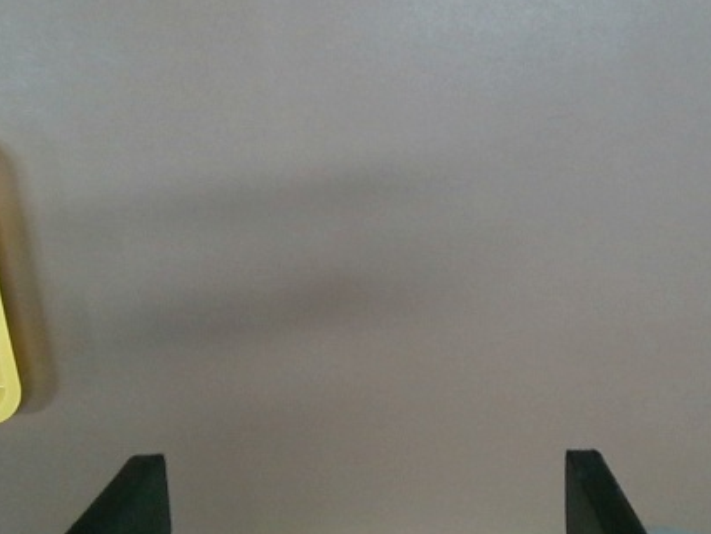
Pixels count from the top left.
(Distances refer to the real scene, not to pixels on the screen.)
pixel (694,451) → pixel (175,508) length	51.0 centimetres.
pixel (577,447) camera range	64.2 centimetres.
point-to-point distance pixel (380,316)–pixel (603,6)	33.0 centimetres.
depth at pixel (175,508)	70.0 centimetres.
